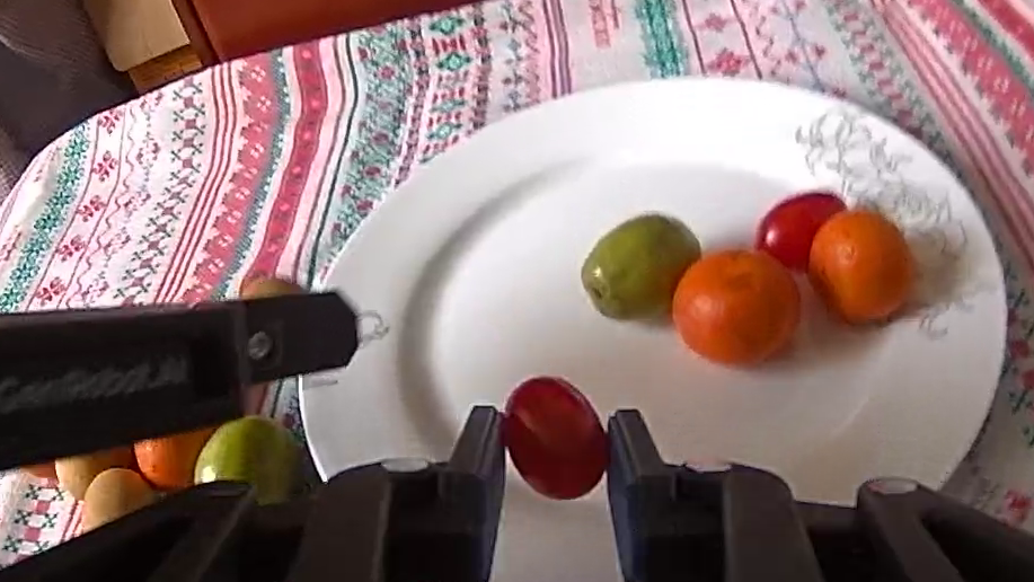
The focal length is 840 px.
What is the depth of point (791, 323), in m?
0.21
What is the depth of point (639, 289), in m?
0.23
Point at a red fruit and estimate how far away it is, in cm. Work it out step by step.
Location: (557, 439)
Edges: (534, 378), (576, 497)
Apparent size = sqrt((576 - 534)^2 + (497 - 378)^2) = 126 px
Real size ≈ 2.2 cm
Distance = focal length * real size / apparent size = 840 * 2.2 / 126 = 14.7 cm
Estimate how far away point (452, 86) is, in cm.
36.6
